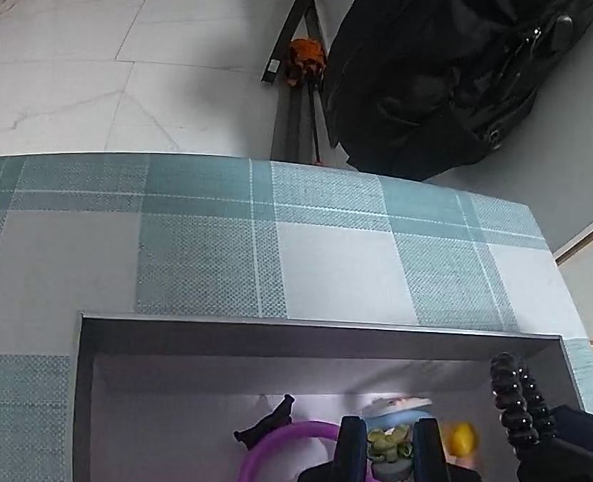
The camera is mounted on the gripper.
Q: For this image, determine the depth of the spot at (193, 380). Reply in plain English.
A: The spot at (193, 380) is at a depth of 15.0 cm.
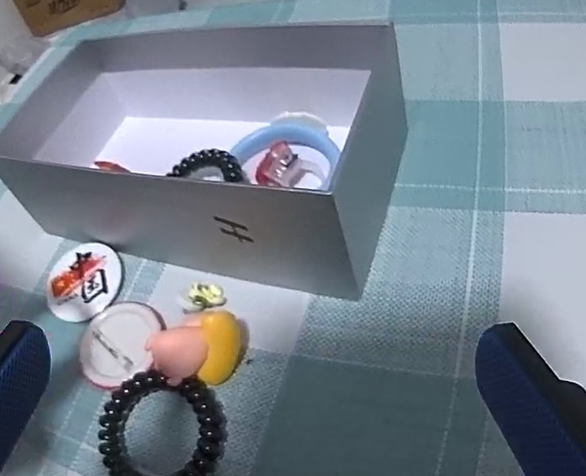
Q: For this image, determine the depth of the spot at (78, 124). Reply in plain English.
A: The spot at (78, 124) is at a depth of 27.4 cm.
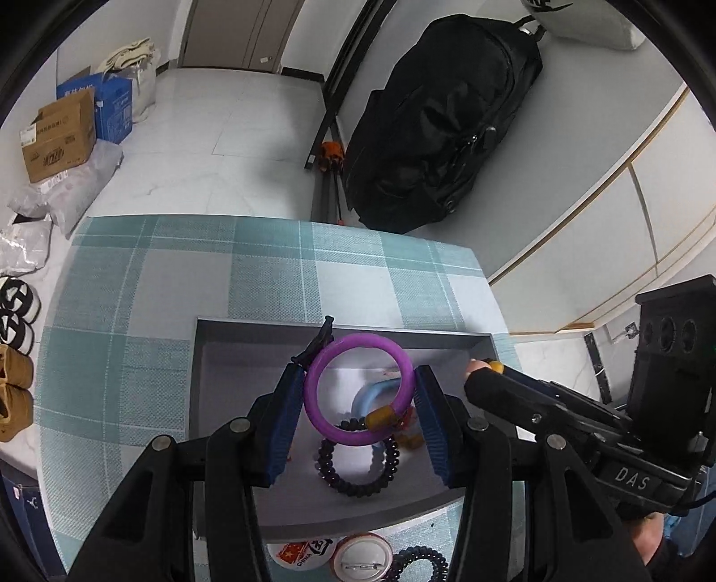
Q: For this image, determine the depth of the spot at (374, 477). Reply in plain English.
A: The spot at (374, 477) is at a depth of 15.5 cm.
